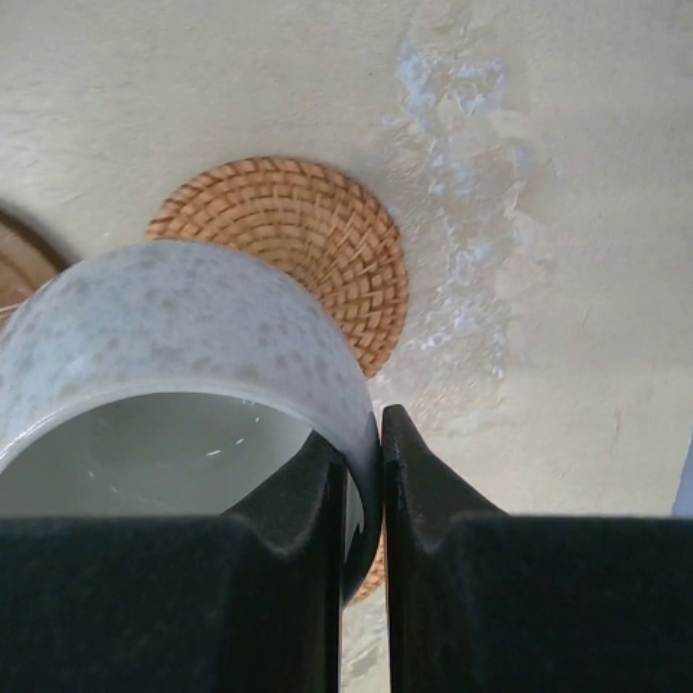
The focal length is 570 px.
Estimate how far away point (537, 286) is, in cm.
24.7
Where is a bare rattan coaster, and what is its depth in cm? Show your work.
Pixel: (293, 212)
Endpoints: (198, 176), (406, 307)
Apparent size = sqrt((406 - 198)^2 + (307 - 176)^2) = 246 px
Real size: about 9.4 cm
Distance from the camera = focal length * real size / apparent size = 570 * 9.4 / 246 = 21.8 cm
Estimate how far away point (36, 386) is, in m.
0.10
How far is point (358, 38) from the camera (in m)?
0.20
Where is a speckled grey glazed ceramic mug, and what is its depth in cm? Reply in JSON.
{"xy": [162, 376], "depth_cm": 9.5}
